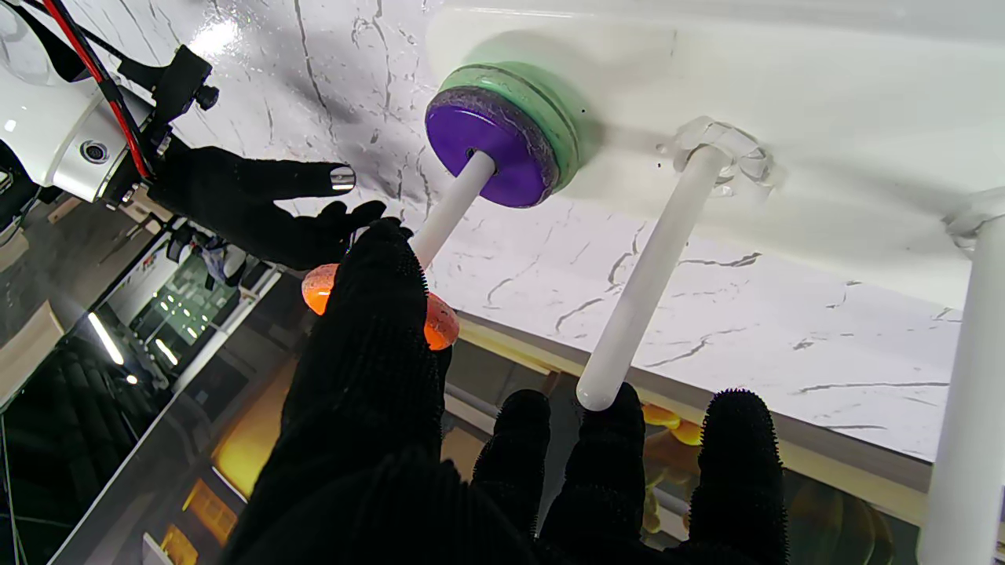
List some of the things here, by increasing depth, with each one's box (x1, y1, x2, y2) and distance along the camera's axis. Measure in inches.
1. white peg stand: [577, 146, 730, 410], 4.2 in
2. green ring: [440, 61, 580, 194], 5.4 in
3. purple ring: [426, 86, 558, 208], 5.8 in
4. white peg stand: [411, 151, 495, 269], 6.2 in

